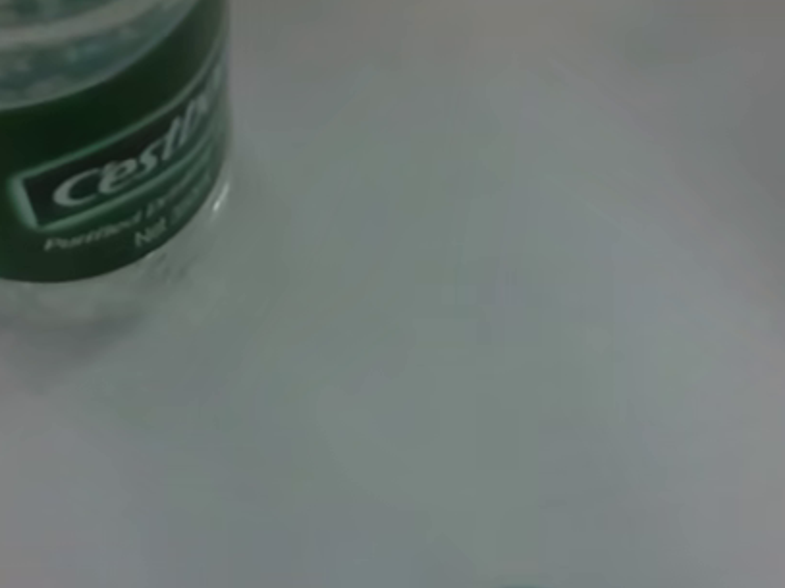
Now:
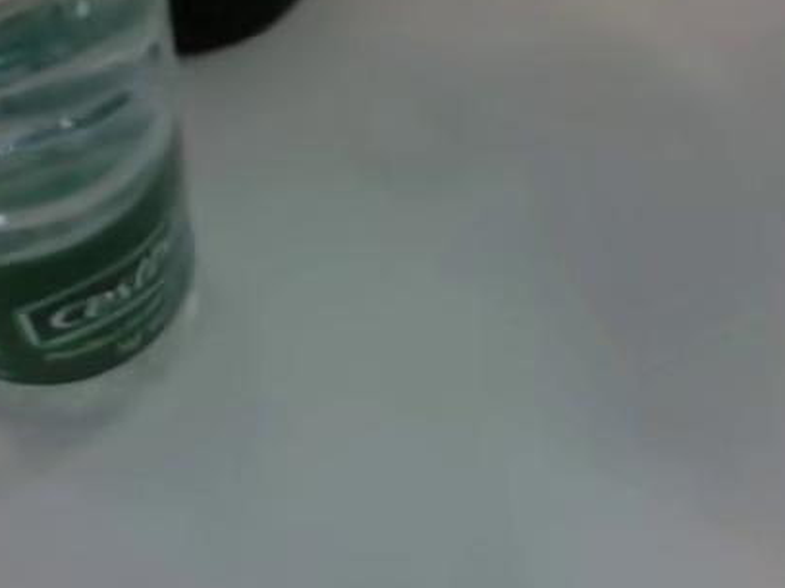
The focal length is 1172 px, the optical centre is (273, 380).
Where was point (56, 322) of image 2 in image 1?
[61, 198]
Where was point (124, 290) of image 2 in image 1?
[148, 158]
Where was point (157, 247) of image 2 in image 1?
[192, 104]
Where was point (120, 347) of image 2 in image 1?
[138, 238]
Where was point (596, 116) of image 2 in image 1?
out of view
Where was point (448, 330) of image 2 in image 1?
[528, 239]
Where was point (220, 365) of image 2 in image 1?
[252, 270]
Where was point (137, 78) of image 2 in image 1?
out of view
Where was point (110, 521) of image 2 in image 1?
[115, 453]
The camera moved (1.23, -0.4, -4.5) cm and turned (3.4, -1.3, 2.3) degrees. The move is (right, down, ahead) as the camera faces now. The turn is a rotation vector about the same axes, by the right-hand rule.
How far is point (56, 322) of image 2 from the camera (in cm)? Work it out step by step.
Same point in image 1: (61, 198)
Lens distortion: small
Without the rotation = (61, 198) rotated by (-3.4, 1.3, -2.3) degrees = (84, 277)
Disparity in y = 277 - 322 = -45 px
Pixels from centre = 277 - 380 = -103 px
Depth = (focal length * move down - pixels from centre * move ahead) / disparity = (1172 * (-0.4) - (-103) * (-4.5)) / (-45) = (-468.8 - 463.5) / (-45) = -932.3 / (-45) = 20.7 cm
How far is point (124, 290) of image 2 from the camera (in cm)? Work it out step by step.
Same point in image 1: (148, 158)
Lens distortion: small
Without the rotation = (148, 158) rotated by (-3.4, 1.3, -2.3) degrees = (169, 234)
Disparity in y = 234 - 290 = -56 px
Pixels from centre = 234 - 380 = -146 px
Depth = (focal length * move down - pixels from centre * move ahead) / disparity = (1172 * (-0.4) - (-146) * (-4.5)) / (-56) = (-468.8 - 657) / (-56) = -1125.8 / (-56) = 20.1 cm
